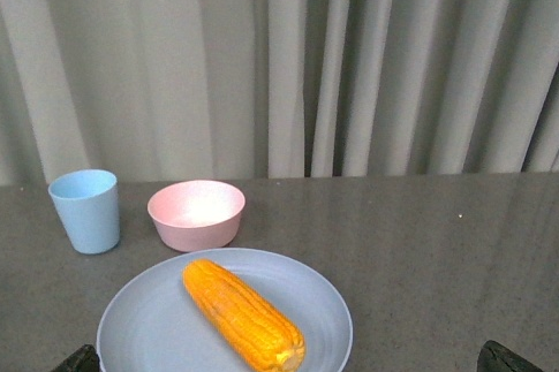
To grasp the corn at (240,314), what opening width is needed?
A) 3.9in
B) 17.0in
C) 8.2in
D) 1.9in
D
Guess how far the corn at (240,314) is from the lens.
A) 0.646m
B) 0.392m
B
